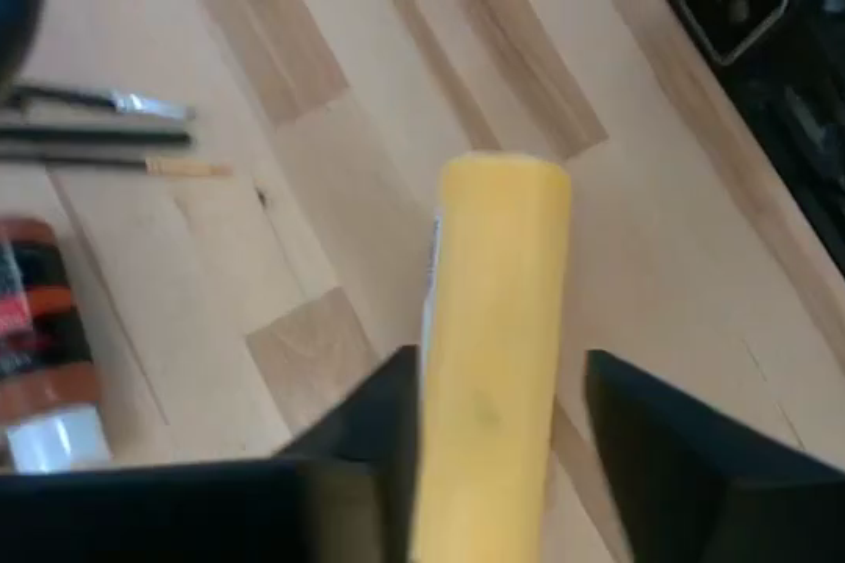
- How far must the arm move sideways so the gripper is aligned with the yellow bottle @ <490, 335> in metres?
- 0.005 m left
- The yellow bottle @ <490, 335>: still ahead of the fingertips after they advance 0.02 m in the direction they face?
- Yes
